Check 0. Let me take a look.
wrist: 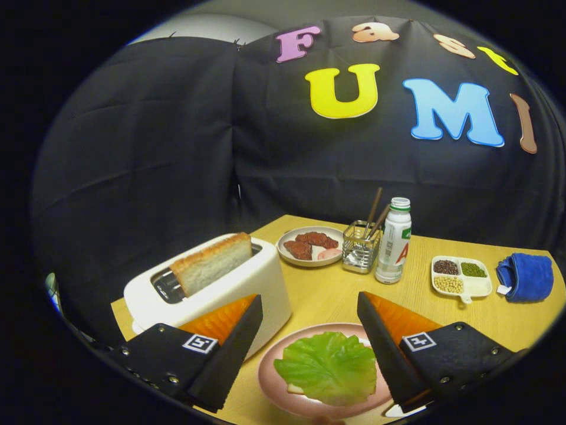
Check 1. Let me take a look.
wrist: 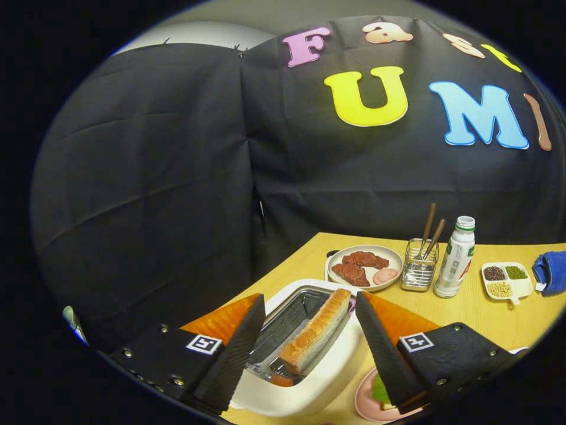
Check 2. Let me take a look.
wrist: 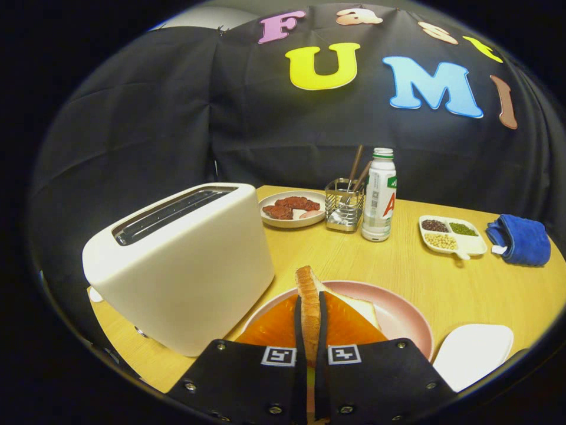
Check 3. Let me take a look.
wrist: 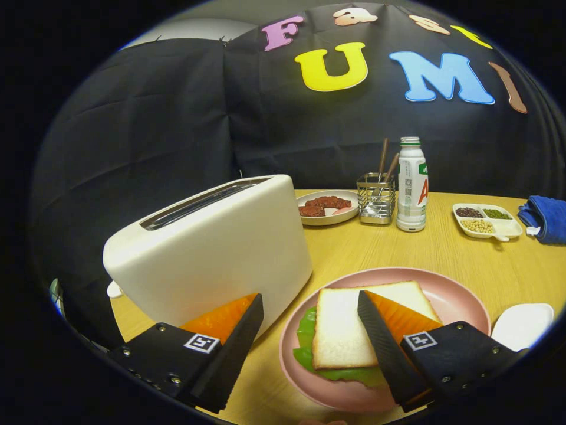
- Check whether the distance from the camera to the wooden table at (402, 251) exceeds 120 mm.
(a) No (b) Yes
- b
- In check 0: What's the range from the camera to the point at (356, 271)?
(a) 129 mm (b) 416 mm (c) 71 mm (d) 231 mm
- b
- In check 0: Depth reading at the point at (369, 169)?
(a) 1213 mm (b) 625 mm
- b
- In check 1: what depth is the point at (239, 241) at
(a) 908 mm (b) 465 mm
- a
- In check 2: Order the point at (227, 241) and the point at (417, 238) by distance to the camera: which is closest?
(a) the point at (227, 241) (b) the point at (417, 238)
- a
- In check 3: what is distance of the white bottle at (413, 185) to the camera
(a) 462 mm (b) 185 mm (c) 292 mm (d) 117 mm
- c
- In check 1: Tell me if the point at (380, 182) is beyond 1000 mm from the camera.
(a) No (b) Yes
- a
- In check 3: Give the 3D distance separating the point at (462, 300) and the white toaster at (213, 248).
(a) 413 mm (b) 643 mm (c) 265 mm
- c
